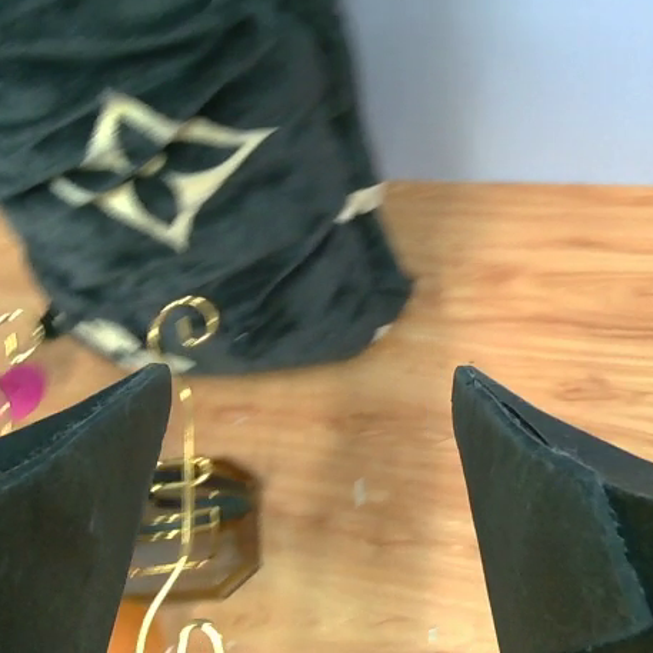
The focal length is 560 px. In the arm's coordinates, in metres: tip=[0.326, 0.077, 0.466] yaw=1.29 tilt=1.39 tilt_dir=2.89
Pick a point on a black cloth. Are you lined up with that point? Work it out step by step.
Black cloth: pixel (157, 120)
Going straight down, the gripper lands at: (398, 557)
Gap right in the image ≈ -0.125 m
Gap up in the image ≈ 0.224 m
Image right, in the arm's axes = (cos(yaw), sin(yaw)) = (cos(1.29), sin(1.29)) = (0.277, 0.961)
Image up, in the arm's axes = (-sin(yaw), cos(yaw)) = (-0.961, 0.277)
Move = gap right × image right + gap up × image up = -0.125 × (0.277, 0.961) + 0.224 × (-0.961, 0.277) = (-0.250, -0.058) m
Target = tip + move = (0.326, 0.077) + (-0.250, -0.058) = (0.076, 0.019) m
Distance to move = √((-0.250)² + (-0.058)²) = 0.257 m
Lined up (within 0.02 m)? 0.257 ≥ 0.02, so no
